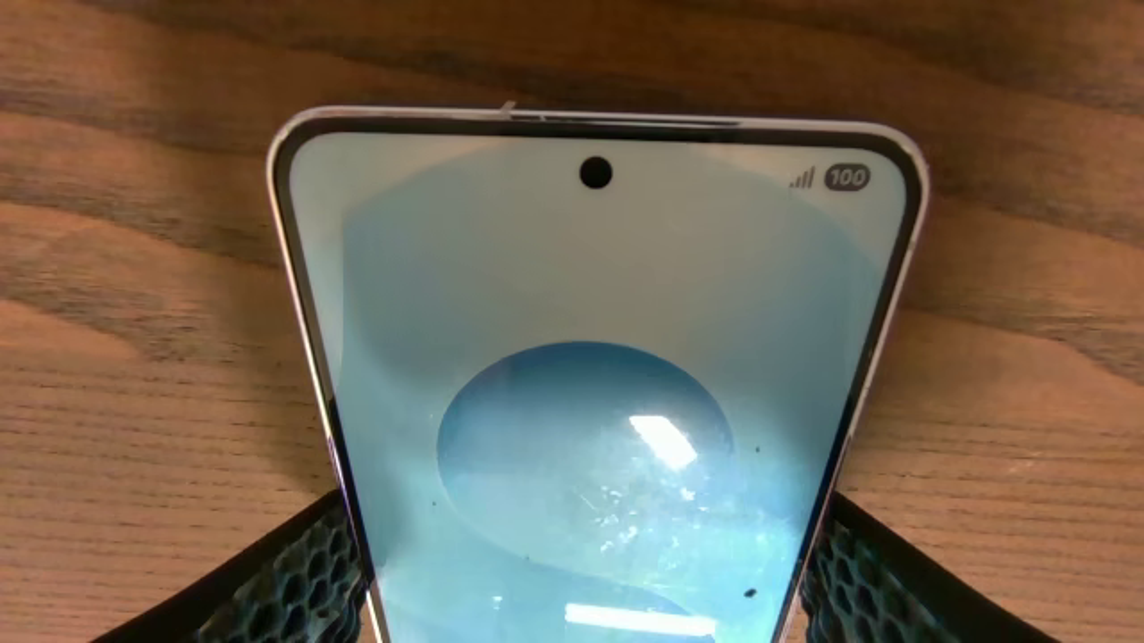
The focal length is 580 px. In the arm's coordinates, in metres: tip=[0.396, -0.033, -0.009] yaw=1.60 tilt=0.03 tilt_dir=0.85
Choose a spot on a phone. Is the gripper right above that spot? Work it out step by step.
Phone: pixel (597, 284)
Going straight down, the gripper lands at: (570, 527)
Gap right in the image ≈ 0.002 m
Gap up in the image ≈ 0.048 m
Image right, in the arm's axes = (cos(yaw), sin(yaw)) = (cos(1.60), sin(1.60)) = (-0.029, 1.000)
Image up, in the arm's axes = (-sin(yaw), cos(yaw)) = (-1.000, -0.029)
Move = gap right * image right + gap up * image up = 0.002 * (-0.029, 1.000) + 0.048 * (-1.000, -0.029) = (-0.048, 0.001) m
Goal = tip + move = (0.396, -0.033) + (-0.048, 0.001) = (0.348, -0.032) m
Length of the move = sqrt((-0.048)^2 + 0.001^2) = 0.048 m
Lined up (within 0.02 m)? 0.048 >= 0.02, so no
